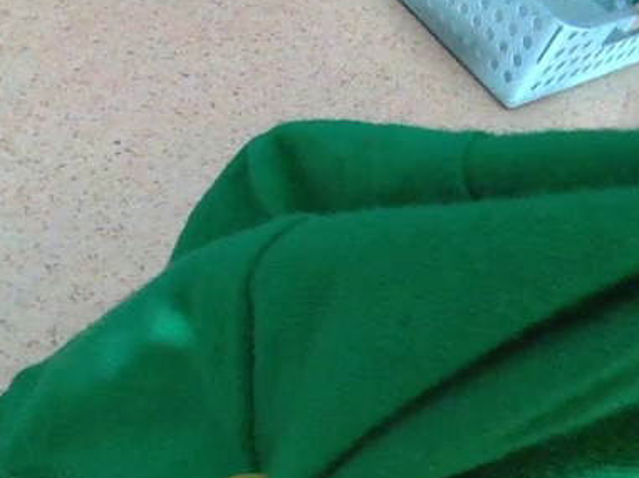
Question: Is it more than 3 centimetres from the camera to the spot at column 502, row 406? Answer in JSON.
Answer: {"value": true}

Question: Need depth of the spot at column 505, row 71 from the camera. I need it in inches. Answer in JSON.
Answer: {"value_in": 19.1}

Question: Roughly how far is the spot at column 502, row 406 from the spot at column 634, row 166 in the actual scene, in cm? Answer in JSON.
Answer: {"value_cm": 2.9}

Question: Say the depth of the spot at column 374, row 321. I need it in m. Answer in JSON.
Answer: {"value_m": 0.075}

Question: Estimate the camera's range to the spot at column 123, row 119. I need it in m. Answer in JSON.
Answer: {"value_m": 0.411}

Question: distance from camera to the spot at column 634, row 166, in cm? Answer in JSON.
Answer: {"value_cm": 7.1}

